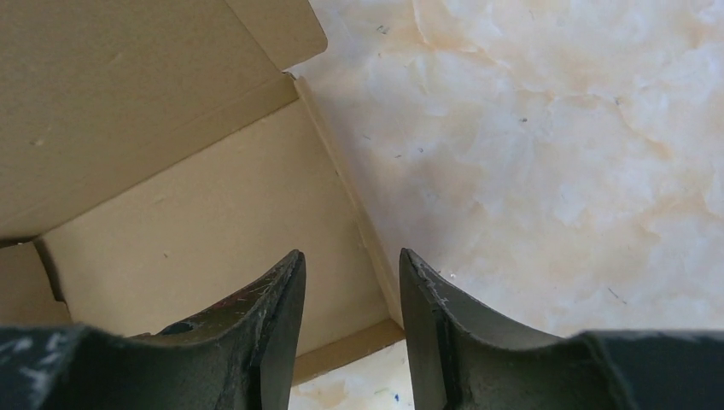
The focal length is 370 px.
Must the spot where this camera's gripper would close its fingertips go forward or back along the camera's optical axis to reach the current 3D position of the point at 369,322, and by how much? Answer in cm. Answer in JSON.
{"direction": "forward", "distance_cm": 5.6}

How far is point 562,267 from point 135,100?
215 millimetres

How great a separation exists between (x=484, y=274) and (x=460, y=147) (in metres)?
0.069

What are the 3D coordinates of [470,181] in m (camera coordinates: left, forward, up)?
(-0.057, 0.195, 0.014)

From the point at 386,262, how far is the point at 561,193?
9.8 cm

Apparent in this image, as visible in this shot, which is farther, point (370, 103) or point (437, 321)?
point (370, 103)

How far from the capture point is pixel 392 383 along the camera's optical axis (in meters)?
0.207

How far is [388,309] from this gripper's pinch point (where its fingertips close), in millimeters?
68

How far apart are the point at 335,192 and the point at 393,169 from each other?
3.4 cm

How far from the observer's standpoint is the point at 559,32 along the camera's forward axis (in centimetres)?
18.5

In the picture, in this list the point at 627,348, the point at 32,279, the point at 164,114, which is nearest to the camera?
the point at 627,348

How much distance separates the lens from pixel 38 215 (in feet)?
0.646

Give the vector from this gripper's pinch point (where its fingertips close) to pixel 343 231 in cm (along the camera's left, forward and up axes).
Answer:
(0.6, 5.3, 0.7)

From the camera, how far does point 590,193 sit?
0.189 metres

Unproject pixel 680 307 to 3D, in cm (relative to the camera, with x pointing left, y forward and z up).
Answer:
(-16.5, 18.9, -5.2)

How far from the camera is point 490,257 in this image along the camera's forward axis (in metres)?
0.197

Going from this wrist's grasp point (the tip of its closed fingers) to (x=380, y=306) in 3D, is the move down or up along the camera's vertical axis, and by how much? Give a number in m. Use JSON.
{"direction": "down", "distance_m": 0.034}

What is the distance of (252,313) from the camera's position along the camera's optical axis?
8.4cm

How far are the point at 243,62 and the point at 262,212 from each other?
0.083 m

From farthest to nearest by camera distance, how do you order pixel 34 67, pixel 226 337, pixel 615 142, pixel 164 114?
1. pixel 615 142
2. pixel 164 114
3. pixel 34 67
4. pixel 226 337

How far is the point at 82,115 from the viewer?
14.1 cm

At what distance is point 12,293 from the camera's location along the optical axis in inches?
7.89

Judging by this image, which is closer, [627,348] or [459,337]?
[627,348]

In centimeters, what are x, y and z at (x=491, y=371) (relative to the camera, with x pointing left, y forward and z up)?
(-1.7, 4.8, -2.1)

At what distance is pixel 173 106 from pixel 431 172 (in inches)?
5.01

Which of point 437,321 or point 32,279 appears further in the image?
point 32,279

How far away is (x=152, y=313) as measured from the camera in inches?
8.60
